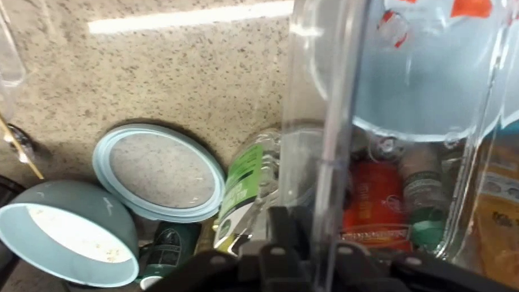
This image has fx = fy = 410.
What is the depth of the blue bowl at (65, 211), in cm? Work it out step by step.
Actual span ≈ 19.5 cm
Edges: (2, 206), (137, 251)
Span in the image = √((137 − 2)² + (251 − 206)²) = 142 px
Distance from the camera = focal length × actual span ÷ span in the image = 410 × 19.5 ÷ 142 = 56.3 cm
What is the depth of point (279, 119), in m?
0.47
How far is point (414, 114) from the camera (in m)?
0.34
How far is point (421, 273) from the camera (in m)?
0.12
